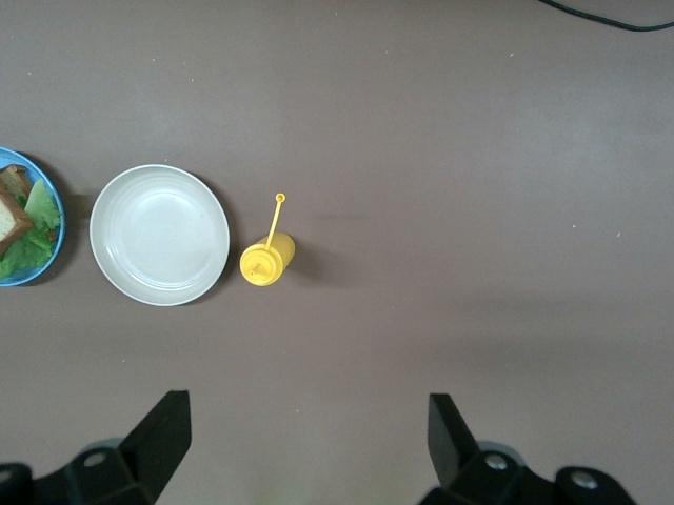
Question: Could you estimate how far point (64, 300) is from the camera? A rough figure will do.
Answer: Approx. 0.61 meters

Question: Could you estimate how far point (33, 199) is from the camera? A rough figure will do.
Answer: Approx. 0.55 meters

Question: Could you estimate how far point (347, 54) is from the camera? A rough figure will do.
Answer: Approx. 0.54 meters

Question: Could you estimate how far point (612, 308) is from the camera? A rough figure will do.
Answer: Approx. 0.59 meters

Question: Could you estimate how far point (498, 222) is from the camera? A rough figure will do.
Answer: Approx. 0.57 meters

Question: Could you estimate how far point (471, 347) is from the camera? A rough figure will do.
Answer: Approx. 0.60 meters

